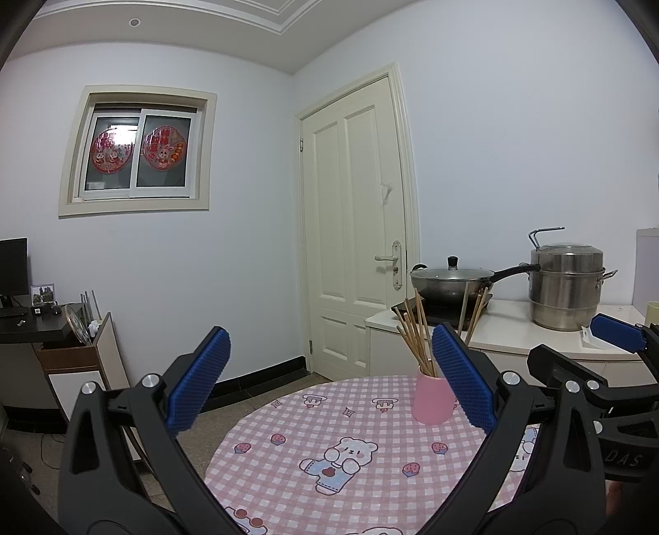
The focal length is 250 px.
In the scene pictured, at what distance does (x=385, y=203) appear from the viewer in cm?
132.5

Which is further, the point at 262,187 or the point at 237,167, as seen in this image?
the point at 262,187

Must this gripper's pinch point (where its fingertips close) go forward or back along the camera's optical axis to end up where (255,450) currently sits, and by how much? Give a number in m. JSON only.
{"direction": "forward", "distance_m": 0.186}

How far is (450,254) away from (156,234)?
5.203ft

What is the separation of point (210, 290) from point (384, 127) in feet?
4.682

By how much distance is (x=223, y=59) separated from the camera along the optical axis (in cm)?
142.1

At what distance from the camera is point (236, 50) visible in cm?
140.4

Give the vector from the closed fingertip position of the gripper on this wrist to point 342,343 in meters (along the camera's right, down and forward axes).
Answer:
(0.071, 0.560, 1.506)

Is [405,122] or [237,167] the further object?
[237,167]

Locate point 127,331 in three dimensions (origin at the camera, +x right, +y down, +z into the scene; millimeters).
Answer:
(-1192, 449, 1088)

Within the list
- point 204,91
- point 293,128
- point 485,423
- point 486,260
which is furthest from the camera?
point 293,128

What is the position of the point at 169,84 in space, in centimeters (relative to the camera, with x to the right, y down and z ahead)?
(-110.8, -116.4, 119.1)

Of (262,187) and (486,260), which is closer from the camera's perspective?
(486,260)

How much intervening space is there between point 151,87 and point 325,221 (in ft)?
5.167

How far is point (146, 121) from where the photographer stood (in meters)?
1.191

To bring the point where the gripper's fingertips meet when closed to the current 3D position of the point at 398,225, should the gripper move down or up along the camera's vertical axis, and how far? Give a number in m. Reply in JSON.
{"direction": "up", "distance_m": 0.184}

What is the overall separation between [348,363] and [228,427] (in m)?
0.894

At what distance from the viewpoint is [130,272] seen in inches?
44.59

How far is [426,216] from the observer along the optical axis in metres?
1.152

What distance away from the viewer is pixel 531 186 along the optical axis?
765 mm

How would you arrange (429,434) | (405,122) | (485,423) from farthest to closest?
(405,122) → (429,434) → (485,423)

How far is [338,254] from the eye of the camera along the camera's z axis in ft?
5.287

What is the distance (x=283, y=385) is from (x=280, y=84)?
7.917 ft

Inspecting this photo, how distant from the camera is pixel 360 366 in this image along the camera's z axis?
60.24 inches

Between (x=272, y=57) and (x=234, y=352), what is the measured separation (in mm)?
2288

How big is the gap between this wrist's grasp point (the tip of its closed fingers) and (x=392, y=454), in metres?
0.344

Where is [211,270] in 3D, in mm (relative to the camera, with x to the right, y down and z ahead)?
(-758, 99, 1482)
